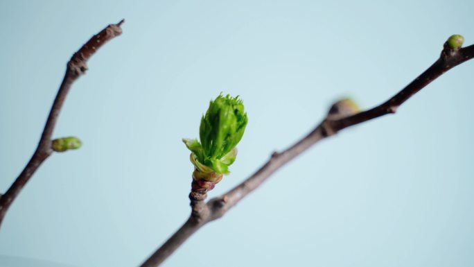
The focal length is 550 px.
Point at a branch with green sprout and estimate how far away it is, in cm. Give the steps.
Pixel: (215, 146)
Edges: (192, 214), (231, 98)
Size in the image = sqrt((231 - 192)^2 + (214 - 98)^2) = 122 px
Physical size ≈ 2.4 cm
Distance = focal length * physical size / size in the image = 550 * 2.4 / 122 = 10.8 cm
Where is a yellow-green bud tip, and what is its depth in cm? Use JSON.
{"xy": [343, 109], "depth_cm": 11.0}
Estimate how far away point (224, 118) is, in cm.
10.2
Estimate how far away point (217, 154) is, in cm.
10.8
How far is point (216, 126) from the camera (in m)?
0.103
